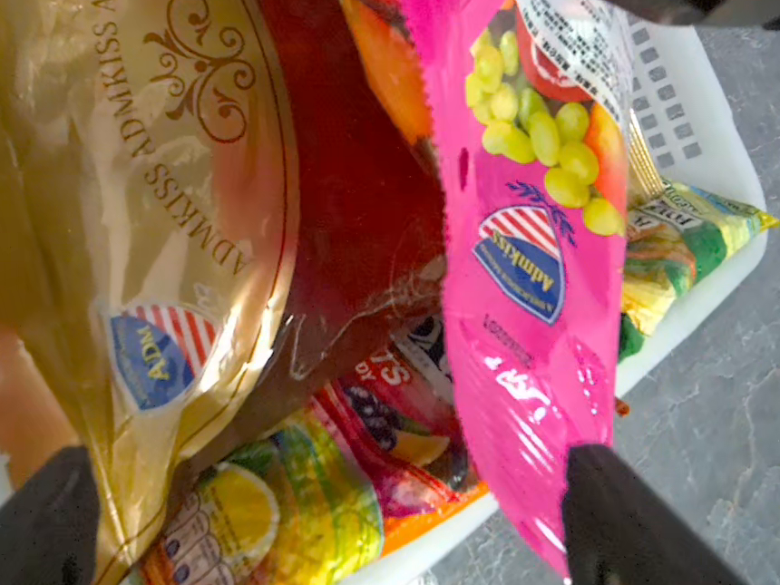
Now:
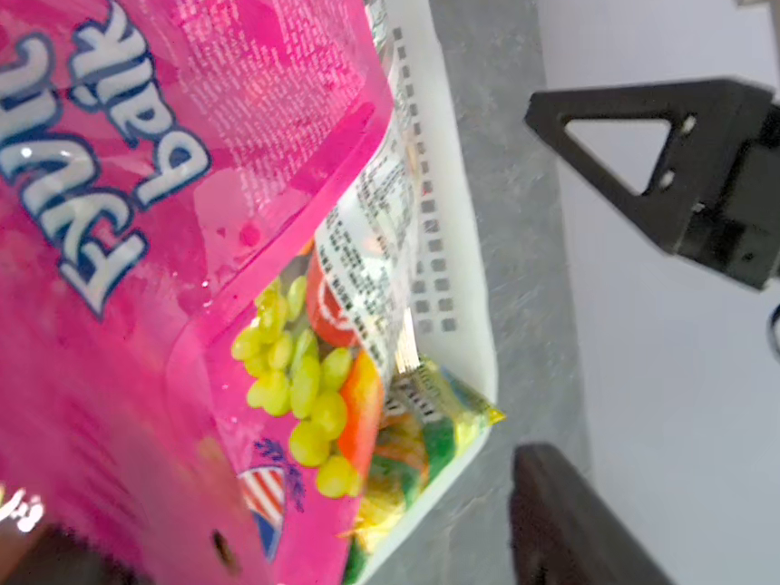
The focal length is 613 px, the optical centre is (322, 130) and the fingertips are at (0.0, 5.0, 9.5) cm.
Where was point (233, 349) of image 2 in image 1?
[465, 93]
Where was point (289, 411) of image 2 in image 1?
[536, 159]
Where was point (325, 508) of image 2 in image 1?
[597, 244]
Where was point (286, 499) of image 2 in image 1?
[557, 235]
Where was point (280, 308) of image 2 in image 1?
[495, 60]
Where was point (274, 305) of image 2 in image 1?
[488, 55]
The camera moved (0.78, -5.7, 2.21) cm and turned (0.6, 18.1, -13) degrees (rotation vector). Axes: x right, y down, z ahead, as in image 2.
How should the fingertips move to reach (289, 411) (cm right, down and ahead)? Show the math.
In image 1: (536, 159)
Lens distortion: small
Corrected for the turn = (536, 159) rotated by (-0.6, -18.1, 13) degrees = (324, 187)
Disparity in y = 187 - 411 = -224 px
Pixels from centre = 187 - 130 = 57 px
Depth = (focal length * move down - pixels from centre * move ahead) / disparity = (613 * (-5.7) - 57 * 2.21) / (-224) = (-3494.1 - 125.97) / (-224) = -3620.07 / (-224) = 16.2 cm
Right of the camera: about -0.9 cm
Down from the camera: about 7.0 cm
Offset = (right, down, depth) - fingertips = (-0.9, 7.0, 16.2) - (0.0, 5.0, 9.5) = (-0.9, 2.0, 6.7) cm
Between the fingers? no
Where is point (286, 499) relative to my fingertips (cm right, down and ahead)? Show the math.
In image 1: (557, 235)
Lens distortion: small
Corrected for the turn = (557, 235) rotated by (-0.6, -18.1, 13) degrees = (327, 261)
Disparity in y = 261 - 499 = -238 px
Pixels from centre = 261 - 130 = 131 px
Depth = (focal length * move down - pixels from centre * move ahead) / disparity = (613 * (-5.7) - 131 * 2.21) / (-238) = (-3494.1 - 289.51) / (-238) = -3783.61 / (-238) = 15.9 cm
Right of the camera: about -0.9 cm
Down from the camera: about 9.0 cm
Offset = (right, down, depth) - fingertips = (-0.9, 9.0, 15.9) - (0.0, 5.0, 9.5) = (-0.9, 4.0, 6.4) cm
Between the fingers? no
